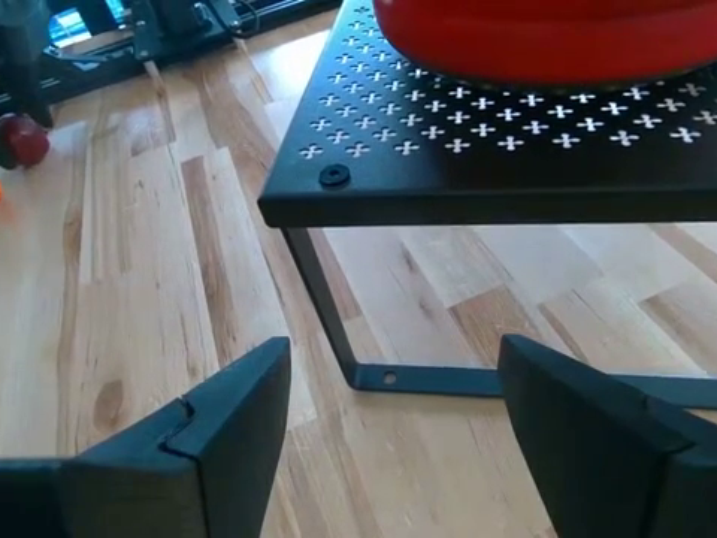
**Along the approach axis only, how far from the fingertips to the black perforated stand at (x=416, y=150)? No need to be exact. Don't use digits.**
Six centimetres.

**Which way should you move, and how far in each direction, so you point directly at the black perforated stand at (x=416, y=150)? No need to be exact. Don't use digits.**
Right: one centimetre; up: four centimetres.

